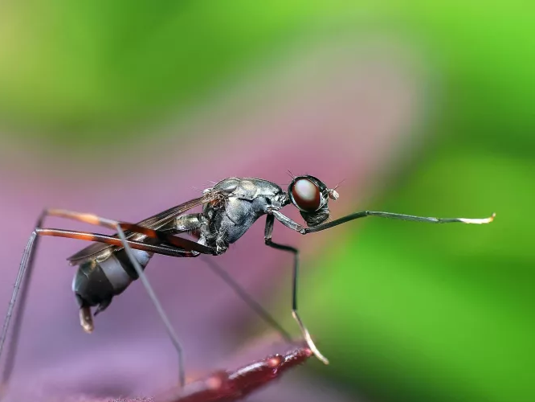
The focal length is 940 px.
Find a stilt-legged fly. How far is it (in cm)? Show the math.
Location: (162, 239)
Edge pixels: (10, 308), (492, 215)
Size in pixels = √((492 - 10)² + (308 - 215)²) = 491 px
Actual size ≈ 1.5 cm
Depth = focal length × actual size / size in pixels = 940 × 1.5 / 491 = 2.9 cm
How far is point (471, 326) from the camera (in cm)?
2.2
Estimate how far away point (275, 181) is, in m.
0.030
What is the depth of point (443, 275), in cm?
2.4
